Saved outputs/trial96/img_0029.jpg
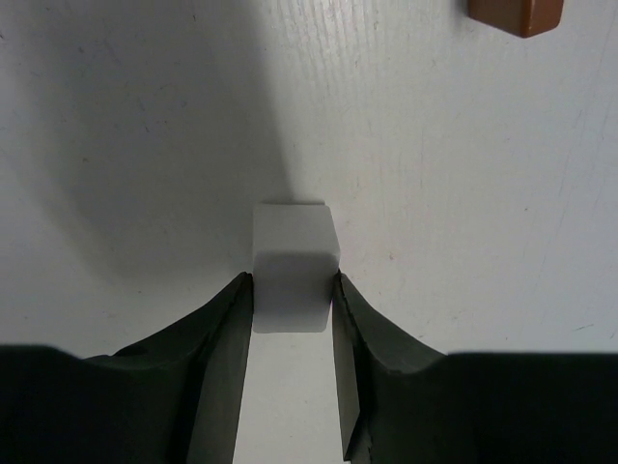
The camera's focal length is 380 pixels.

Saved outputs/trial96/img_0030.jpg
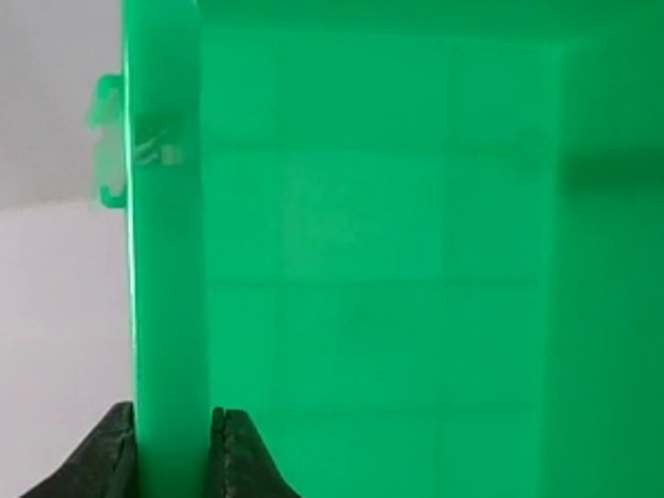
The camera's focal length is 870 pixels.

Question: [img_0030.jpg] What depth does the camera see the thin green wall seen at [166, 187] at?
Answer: Roughly 11.8 cm.

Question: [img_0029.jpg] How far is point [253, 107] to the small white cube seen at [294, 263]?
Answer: Roughly 5.4 cm.

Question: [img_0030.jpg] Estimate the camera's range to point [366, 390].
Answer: Roughly 20.9 cm.

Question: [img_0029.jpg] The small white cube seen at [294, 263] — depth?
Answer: Roughly 12.9 cm.

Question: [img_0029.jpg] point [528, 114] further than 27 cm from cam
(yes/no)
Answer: No.

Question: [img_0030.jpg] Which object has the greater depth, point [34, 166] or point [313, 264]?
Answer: Point [34, 166].

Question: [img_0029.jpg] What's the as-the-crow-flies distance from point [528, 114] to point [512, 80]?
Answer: Roughly 1.8 cm.

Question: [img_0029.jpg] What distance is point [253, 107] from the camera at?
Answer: Roughly 12.5 cm.

